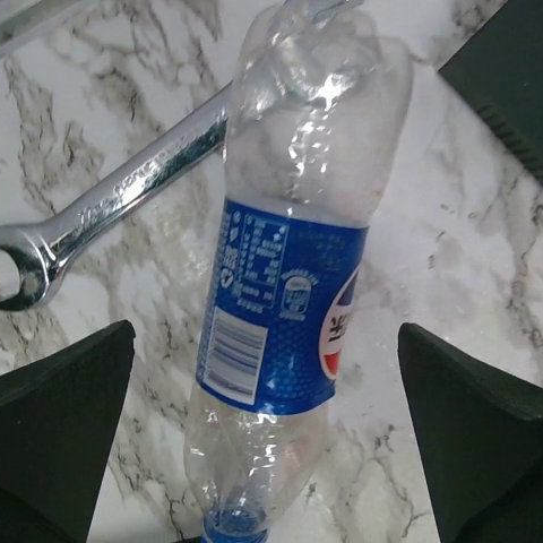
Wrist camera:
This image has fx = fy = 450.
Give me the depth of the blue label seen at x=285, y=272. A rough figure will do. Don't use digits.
one hundred fifty-one millimetres

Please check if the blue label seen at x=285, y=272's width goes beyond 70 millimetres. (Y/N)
N

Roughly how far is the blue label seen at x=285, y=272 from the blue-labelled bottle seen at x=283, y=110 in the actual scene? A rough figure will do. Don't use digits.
fifty-five millimetres

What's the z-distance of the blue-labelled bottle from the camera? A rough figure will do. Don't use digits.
one hundred forty-nine millimetres

